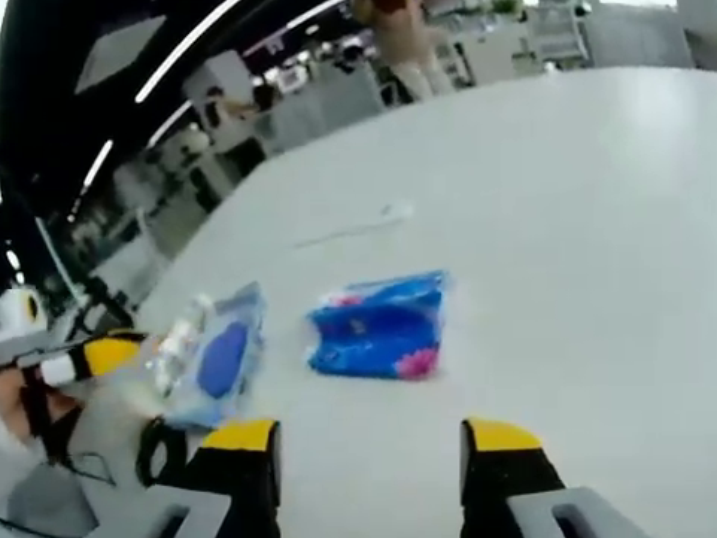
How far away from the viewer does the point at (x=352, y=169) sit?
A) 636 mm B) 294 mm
A)
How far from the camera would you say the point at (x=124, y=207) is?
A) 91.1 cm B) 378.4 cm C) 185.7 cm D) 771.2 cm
B)
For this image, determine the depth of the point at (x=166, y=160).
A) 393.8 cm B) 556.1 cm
A)
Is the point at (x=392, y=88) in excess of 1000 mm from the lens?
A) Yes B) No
A)
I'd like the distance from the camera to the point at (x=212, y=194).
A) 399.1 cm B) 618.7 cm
A)
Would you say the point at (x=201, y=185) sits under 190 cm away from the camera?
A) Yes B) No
B)
